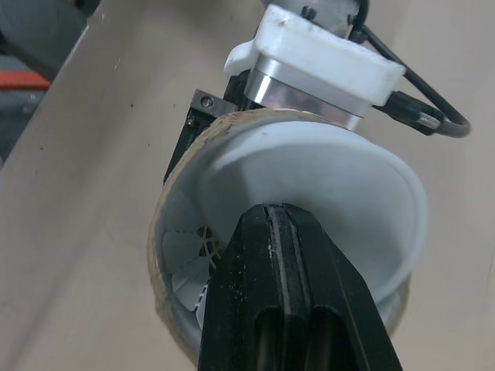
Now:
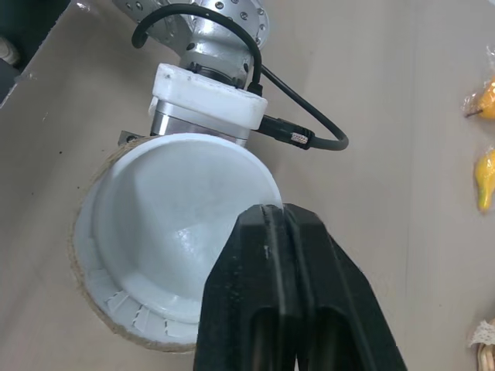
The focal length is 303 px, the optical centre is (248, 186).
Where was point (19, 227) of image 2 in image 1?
[90, 182]
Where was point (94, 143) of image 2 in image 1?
[165, 97]
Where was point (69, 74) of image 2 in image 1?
[141, 17]
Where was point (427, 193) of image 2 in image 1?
out of view
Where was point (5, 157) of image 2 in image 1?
[76, 107]
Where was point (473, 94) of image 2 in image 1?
out of view
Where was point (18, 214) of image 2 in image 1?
[89, 168]
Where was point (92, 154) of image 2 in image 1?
[162, 109]
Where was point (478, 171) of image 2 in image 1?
out of view
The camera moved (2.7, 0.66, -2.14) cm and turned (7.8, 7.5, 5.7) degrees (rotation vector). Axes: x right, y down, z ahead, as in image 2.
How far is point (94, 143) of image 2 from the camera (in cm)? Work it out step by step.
Same point in image 1: (165, 97)
Lens distortion: small
Without the rotation = (165, 97) rotated by (-7.8, -7.5, -5.7) degrees = (117, 148)
Shift in x = 117 - 94 = 23 px
Pixels from centre = 117 - 248 = -131 px
Depth = (focal length · move right - pixels from centre · move ahead) / shift = (303 · 2.7 - (-131) · (-2.14)) / 23 = (818.1 - 280.34) / 23 = 537.76 / 23 = 23.4 cm
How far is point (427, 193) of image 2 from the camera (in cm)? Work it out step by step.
Same point in image 1: out of view, so can't triangulate
Depth by eye ≈ 33.8 cm
